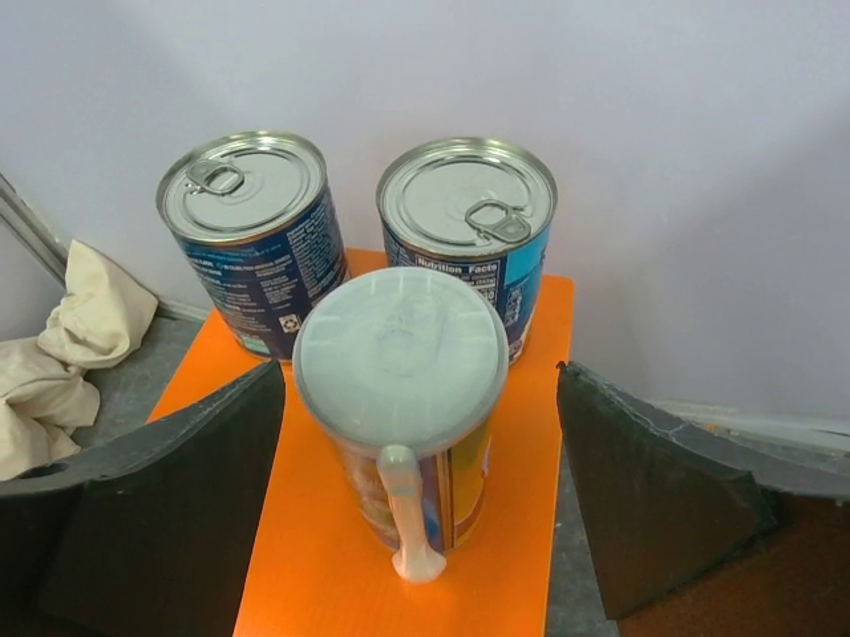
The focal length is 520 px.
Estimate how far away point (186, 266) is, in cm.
71.1
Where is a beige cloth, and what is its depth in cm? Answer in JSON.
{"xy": [101, 319], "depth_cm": 71.8}
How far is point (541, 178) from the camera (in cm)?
24.9
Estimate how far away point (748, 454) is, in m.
0.09
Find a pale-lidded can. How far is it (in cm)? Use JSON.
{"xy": [400, 364], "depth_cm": 15.2}
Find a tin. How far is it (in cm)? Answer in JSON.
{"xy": [246, 205], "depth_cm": 25.4}
